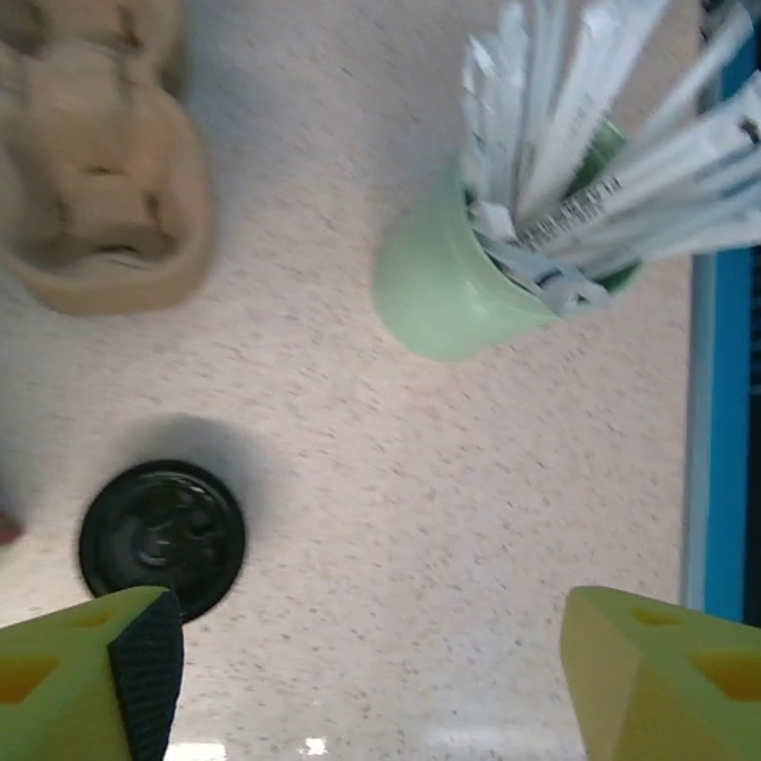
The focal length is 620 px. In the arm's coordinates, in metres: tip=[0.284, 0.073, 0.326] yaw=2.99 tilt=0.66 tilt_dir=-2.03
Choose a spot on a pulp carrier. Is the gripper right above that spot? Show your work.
Pulp carrier: pixel (87, 165)
Spot straight below the gripper: (253, 519)
Error right in the image ~ -0.095 m
Error up in the image ~ 0.188 m
Image right, in the arm's axes = (cos(yaw), sin(yaw)) = (cos(2.99), sin(2.99)) = (-0.989, 0.151)
Image up, in the arm's axes = (-sin(yaw), cos(yaw)) = (-0.151, -0.989)
Move = error right * image right + error up * image up = -0.095 * (-0.989, 0.151) + 0.188 * (-0.151, -0.989) = (0.066, -0.200) m
Target = tip + move = (0.284, 0.073) + (0.066, -0.200) = (0.350, -0.127) m
Distance to move = sqrt(0.066**2 + (-0.200)**2) = 0.211 m
Lined up (within 0.02 m)? 0.211 >= 0.02, so no
